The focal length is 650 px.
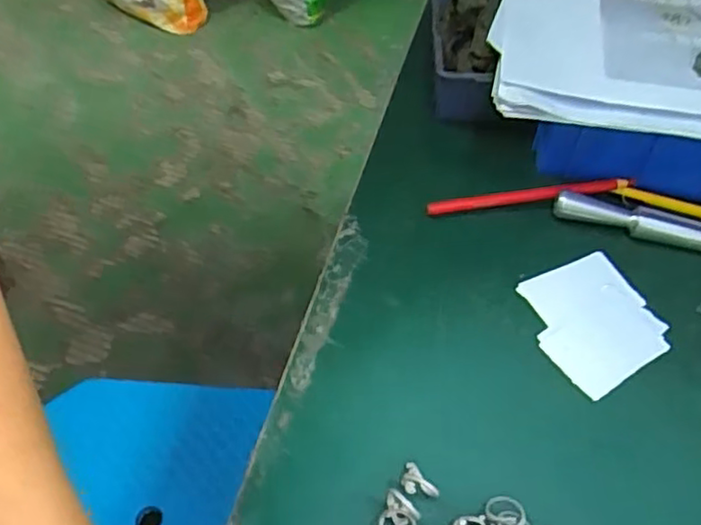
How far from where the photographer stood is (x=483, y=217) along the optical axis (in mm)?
513

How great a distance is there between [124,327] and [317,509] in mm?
1018

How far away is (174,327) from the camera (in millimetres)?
1299

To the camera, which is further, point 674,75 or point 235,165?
point 235,165

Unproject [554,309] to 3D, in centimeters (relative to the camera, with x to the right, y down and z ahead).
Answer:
(14.4, 3.3, 46.3)

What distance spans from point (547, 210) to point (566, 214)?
1.6 centimetres

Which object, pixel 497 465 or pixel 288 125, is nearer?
pixel 497 465

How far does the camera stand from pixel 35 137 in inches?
68.37

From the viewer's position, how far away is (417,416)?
0.414 m

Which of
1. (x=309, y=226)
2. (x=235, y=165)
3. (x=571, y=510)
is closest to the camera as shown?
(x=571, y=510)

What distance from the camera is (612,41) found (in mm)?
483

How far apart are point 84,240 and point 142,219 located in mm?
132

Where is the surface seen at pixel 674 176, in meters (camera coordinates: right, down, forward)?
(0.251, -0.066, 0.506)

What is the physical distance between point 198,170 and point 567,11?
1.231m

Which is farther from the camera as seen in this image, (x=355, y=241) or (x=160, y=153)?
(x=160, y=153)

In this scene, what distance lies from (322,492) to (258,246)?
3.535 ft

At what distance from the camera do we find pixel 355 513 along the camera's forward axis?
14.88 inches

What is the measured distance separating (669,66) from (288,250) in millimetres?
1015

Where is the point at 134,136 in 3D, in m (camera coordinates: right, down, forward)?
(-0.559, -0.327, 1.693)

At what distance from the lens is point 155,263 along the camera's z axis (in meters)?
1.399

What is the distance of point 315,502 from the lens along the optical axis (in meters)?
0.382

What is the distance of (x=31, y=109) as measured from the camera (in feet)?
5.628

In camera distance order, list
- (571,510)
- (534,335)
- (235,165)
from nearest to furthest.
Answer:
(571,510)
(534,335)
(235,165)
